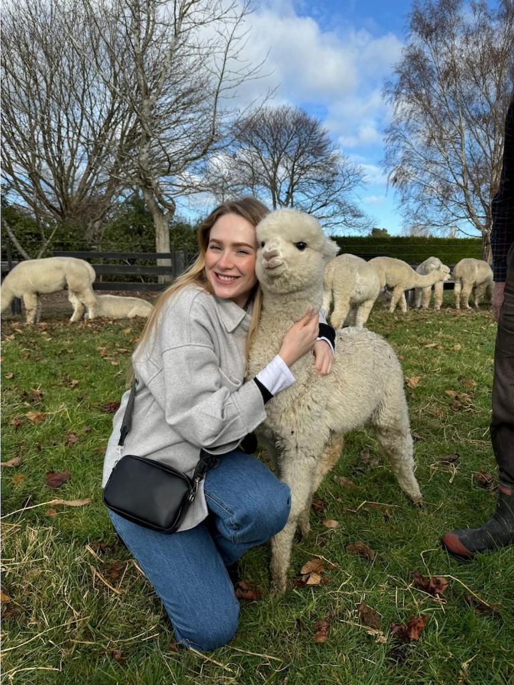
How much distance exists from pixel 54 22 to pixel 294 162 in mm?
13330

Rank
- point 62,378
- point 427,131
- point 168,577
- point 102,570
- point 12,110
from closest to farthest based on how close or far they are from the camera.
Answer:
point 168,577, point 102,570, point 62,378, point 12,110, point 427,131

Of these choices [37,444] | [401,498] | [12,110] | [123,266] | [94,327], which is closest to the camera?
[401,498]

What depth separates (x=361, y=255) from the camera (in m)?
20.5

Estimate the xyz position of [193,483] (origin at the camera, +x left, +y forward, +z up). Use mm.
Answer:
(255, 1863, -567)

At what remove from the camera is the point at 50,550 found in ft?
7.69

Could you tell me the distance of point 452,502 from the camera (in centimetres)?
286

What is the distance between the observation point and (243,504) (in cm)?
187

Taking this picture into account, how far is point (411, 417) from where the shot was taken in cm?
408

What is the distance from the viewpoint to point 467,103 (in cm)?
1914

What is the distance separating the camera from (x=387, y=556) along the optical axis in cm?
236

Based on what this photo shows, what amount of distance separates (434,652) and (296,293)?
5.13 feet

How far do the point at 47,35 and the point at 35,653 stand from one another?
60.3ft

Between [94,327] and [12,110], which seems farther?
[12,110]

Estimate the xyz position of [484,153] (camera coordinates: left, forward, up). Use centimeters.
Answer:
(-946, 1927, 787)

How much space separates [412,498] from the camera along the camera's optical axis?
2.84 m

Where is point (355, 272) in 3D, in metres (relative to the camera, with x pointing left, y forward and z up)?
(-1.70, 7.98, 1.21)

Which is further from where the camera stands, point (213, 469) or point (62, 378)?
point (62, 378)

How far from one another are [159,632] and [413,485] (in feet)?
5.44

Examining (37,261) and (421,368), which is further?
(37,261)

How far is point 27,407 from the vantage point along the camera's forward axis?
163 inches

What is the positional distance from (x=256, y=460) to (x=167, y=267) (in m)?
11.4

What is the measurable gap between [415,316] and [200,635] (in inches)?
366
